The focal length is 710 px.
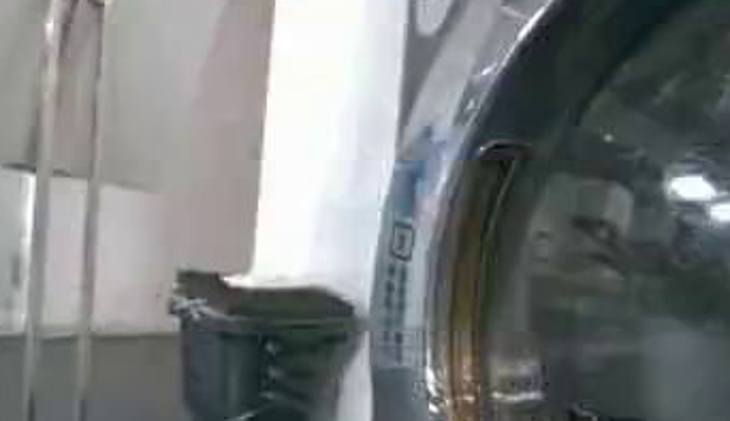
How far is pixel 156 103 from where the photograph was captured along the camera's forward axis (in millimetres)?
1688

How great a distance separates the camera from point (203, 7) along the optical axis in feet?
5.613

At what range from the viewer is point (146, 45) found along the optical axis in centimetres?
163.2

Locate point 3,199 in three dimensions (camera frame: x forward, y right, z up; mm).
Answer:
(3210, -1619, 44)

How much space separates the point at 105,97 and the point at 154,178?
9.22 inches

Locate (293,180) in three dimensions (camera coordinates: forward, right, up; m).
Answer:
(2.047, -0.204, 0.082)

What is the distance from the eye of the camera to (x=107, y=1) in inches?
60.65

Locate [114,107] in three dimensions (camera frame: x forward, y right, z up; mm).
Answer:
(1612, -559, 226)

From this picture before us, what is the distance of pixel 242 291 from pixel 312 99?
24.11 inches

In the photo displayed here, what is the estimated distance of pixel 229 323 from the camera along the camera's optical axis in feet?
5.209

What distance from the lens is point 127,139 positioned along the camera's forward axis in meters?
1.654

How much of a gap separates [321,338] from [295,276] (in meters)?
0.341

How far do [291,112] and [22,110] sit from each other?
0.795m

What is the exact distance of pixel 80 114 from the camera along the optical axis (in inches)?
60.42

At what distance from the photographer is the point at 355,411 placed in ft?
5.552

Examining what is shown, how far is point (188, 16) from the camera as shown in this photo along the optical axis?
5.537ft

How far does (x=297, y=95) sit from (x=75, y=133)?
2.296 feet
